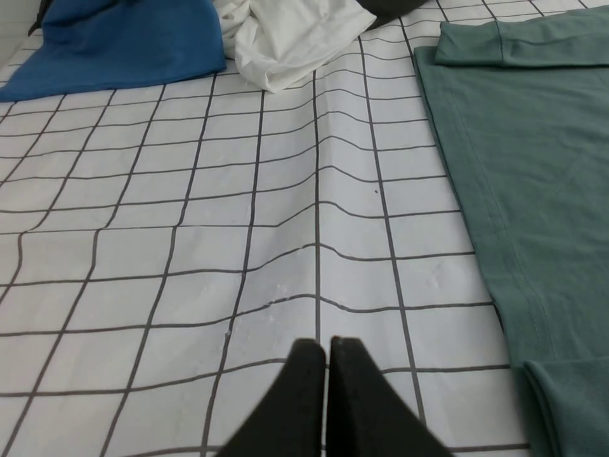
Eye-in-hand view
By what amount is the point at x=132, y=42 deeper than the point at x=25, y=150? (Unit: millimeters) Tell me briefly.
My estimate is 106 millimeters.
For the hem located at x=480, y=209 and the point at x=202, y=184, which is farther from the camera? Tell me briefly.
The farther one is the point at x=202, y=184.
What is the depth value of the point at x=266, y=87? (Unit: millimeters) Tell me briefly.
510 millimeters or so.
